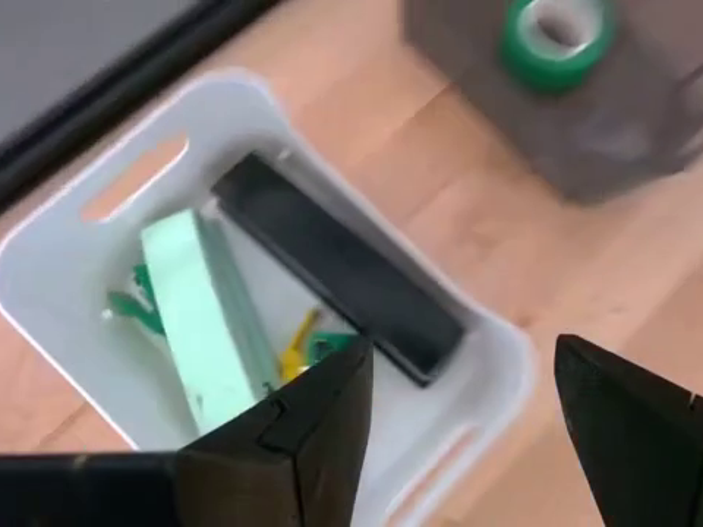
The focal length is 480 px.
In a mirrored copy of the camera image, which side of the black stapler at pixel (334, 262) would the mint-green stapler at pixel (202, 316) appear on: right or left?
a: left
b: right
b
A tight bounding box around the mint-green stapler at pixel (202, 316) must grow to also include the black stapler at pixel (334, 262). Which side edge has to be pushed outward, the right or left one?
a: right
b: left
a
